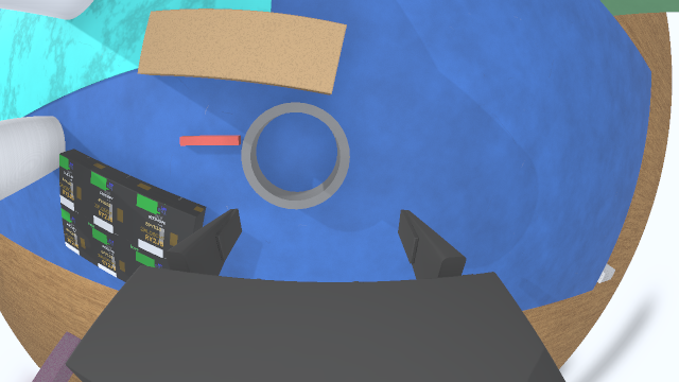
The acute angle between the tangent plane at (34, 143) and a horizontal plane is 87 degrees.
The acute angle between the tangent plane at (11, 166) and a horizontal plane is 89 degrees.
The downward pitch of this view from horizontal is 70 degrees.
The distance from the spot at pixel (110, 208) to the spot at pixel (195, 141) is 5.1 in.
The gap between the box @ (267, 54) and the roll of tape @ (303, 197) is 0.4 in.
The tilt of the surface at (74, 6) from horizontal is 89 degrees.
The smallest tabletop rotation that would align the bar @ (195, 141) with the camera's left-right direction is 4 degrees.
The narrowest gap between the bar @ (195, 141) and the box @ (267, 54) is 1.9 in.
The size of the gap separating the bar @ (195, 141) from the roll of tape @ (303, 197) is 0.3 in.
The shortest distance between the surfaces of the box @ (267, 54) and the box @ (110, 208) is 4.3 in.
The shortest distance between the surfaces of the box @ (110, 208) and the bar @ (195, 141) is 2.1 in.
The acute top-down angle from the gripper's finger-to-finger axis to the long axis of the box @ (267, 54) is 11 degrees.
